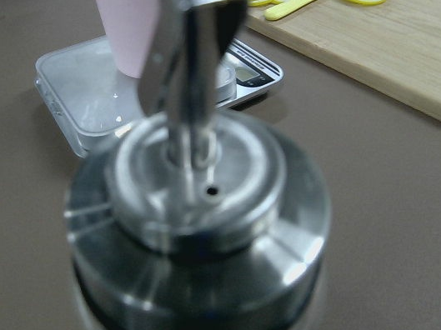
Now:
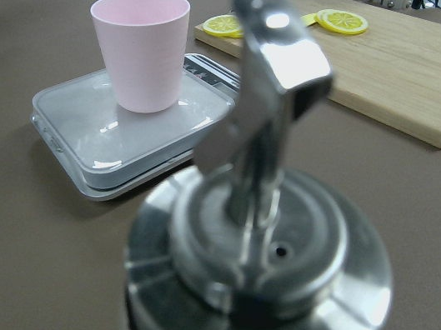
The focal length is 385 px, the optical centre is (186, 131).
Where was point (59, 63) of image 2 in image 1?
[69, 29]
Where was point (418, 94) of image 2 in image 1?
[433, 68]
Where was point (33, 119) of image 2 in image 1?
[37, 83]
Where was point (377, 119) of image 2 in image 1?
[385, 93]
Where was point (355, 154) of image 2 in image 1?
[358, 128]
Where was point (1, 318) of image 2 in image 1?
out of view
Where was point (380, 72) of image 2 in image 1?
[395, 44]
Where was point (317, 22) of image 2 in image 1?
out of view
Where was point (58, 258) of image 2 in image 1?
[51, 216]
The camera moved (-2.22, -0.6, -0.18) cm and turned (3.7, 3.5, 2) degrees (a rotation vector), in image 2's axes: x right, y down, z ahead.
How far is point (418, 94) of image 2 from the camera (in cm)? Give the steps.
Match in image 1: (433, 68)
Lens distortion: small
With the camera's turn undone = (433, 68) rotated by (-3.7, -3.5, -2) degrees = (397, 87)
Parallax in x = 397 − 418 = -21 px
Pixels from centre = 397 − 186 = 211 px
Depth = (focal length × move right − pixels from centre × move ahead) / parallax = (385 × (-2.22) − 211 × (-0.18)) / (-21) = (-854.7 − (-37.98)) / (-21) = -816.72 / (-21) = 38.9 cm
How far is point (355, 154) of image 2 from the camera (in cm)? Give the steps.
Match in image 1: (358, 128)
Lens distortion: small
With the camera's turn undone = (358, 128) rotated by (-3.7, -3.5, -2) degrees = (331, 147)
Parallax in x = 331 − 355 = -24 px
Pixels from centre = 331 − 186 = 145 px
Depth = (focal length × move right − pixels from centre × move ahead) / parallax = (385 × (-2.22) − 145 × (-0.18)) / (-24) = (-854.7 − (-26.1)) / (-24) = -828.6 / (-24) = 34.5 cm
